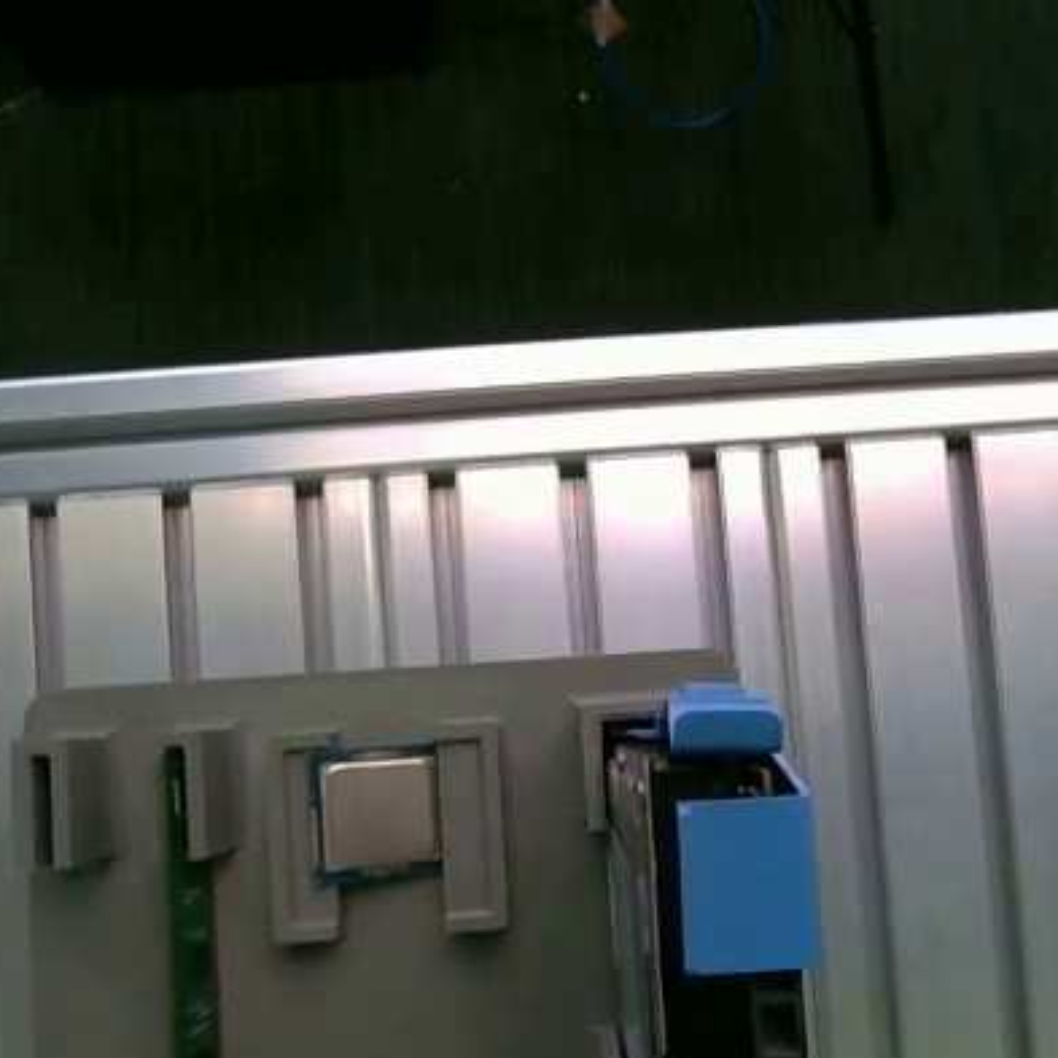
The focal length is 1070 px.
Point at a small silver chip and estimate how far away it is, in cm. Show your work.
Pixel: (378, 800)
Endpoints: (321, 815), (437, 815)
Size in the image = 437 - 321 = 116 px
True size ≈ 3.2 cm
Distance from the camera = focal length · true size / size in the image = 1070 · 3.2 / 116 = 29.5 cm
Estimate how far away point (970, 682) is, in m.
0.326
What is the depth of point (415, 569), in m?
0.318
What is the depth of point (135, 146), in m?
1.142
